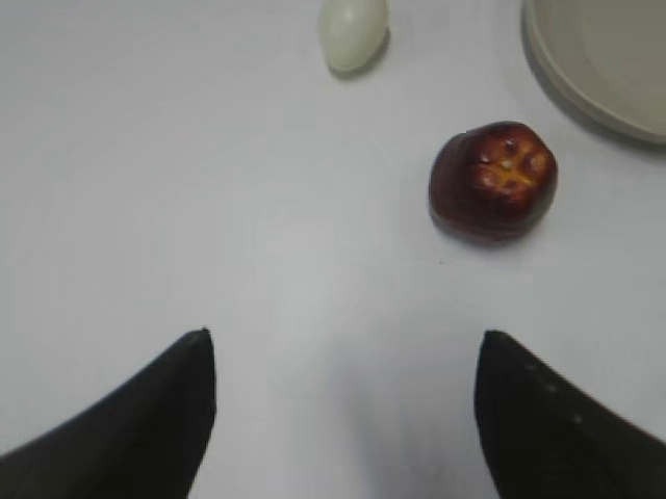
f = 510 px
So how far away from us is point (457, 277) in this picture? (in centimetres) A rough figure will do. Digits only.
33
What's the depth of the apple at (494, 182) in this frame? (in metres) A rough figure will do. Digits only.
0.27
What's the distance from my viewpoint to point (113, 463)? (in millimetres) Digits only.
69
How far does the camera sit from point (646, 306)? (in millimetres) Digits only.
320
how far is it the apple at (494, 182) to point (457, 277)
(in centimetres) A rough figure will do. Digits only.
9
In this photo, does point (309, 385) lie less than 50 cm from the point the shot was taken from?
yes
